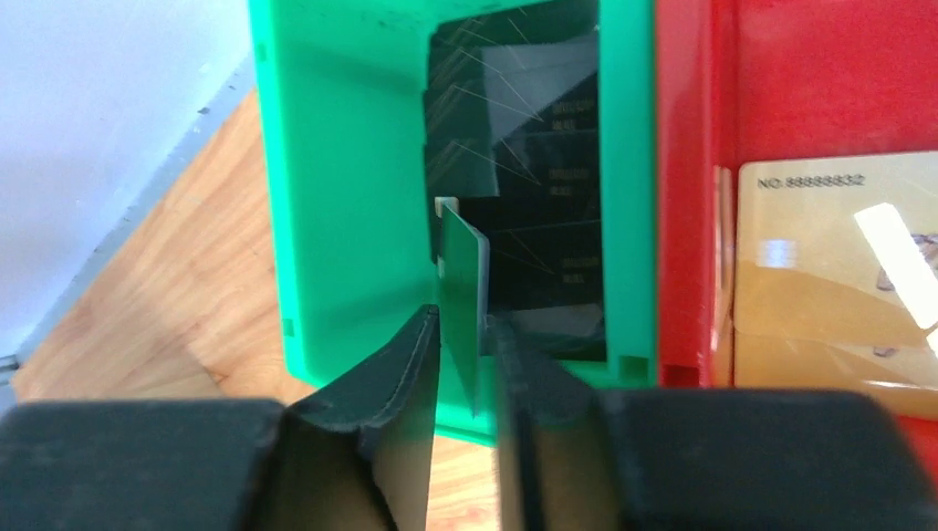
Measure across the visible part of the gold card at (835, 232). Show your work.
Actual span ≈ 5.4 cm
Opposite edges: (835, 158), (835, 343)
Apparent span = 343 - 158 = 185 px
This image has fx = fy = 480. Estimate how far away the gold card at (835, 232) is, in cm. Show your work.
Distance = focal length · actual span / apparent span = 480 · 5.4 / 185 = 14.0 cm
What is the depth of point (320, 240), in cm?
16.2
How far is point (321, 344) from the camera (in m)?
0.164
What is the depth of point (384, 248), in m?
0.188
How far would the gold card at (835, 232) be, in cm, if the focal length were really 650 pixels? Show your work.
Distance = focal length · actual span / apparent span = 650 · 5.4 / 185 = 19.0 cm
